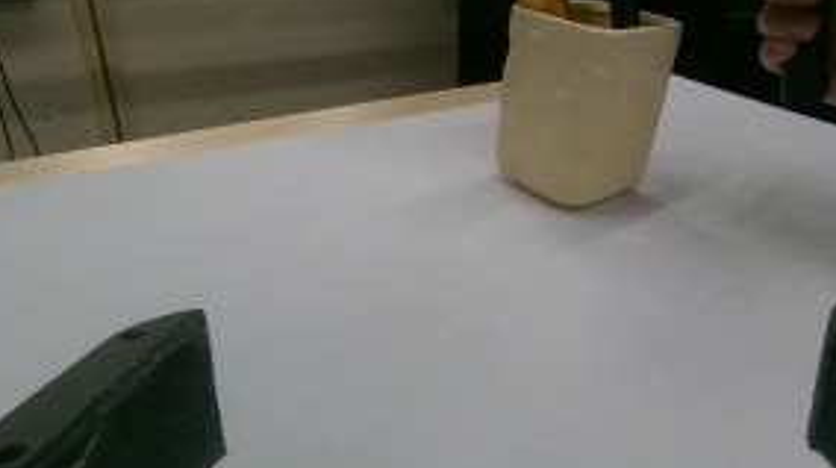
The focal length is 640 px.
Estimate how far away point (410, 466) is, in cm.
22.0
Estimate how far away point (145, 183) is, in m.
0.39
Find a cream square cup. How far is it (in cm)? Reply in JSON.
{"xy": [587, 72], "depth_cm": 34.9}
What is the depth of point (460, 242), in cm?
35.6
